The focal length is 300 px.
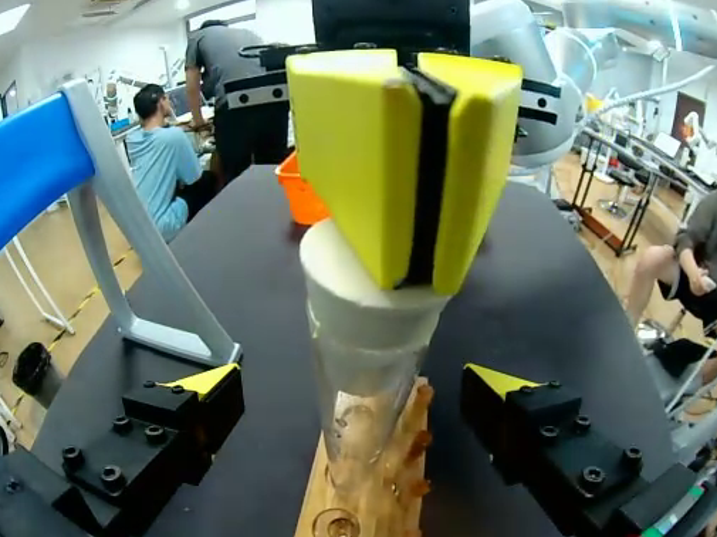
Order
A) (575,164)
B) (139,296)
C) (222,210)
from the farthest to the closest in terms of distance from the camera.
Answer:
(575,164), (222,210), (139,296)

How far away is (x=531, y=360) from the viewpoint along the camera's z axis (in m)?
0.262

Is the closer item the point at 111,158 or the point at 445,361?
the point at 111,158

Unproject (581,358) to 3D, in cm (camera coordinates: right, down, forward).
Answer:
(24.5, 10.1, 25.5)

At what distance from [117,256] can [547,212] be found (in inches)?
95.10

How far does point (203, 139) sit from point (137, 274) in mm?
1684

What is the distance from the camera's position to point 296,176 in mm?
386

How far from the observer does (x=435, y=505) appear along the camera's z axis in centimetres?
16.7

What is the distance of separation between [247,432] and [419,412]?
0.460 ft

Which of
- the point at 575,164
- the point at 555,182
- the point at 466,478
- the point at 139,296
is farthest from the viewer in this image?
the point at 575,164

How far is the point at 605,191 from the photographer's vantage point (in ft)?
8.682

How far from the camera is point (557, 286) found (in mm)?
344

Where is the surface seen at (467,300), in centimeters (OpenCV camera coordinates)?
(12.6, 3.7, 33.1)

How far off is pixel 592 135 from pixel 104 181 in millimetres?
2606

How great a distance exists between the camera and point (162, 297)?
12.94 inches

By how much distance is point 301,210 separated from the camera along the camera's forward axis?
433 mm

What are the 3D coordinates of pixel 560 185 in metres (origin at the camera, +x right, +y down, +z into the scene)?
(2.130, -0.851, 2.575)

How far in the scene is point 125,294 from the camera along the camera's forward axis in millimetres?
329

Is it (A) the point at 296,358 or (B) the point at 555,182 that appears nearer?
(A) the point at 296,358

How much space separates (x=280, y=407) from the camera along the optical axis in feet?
0.769

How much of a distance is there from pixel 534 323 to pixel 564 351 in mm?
50

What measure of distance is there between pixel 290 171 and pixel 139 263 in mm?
1779

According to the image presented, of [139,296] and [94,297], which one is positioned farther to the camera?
[94,297]
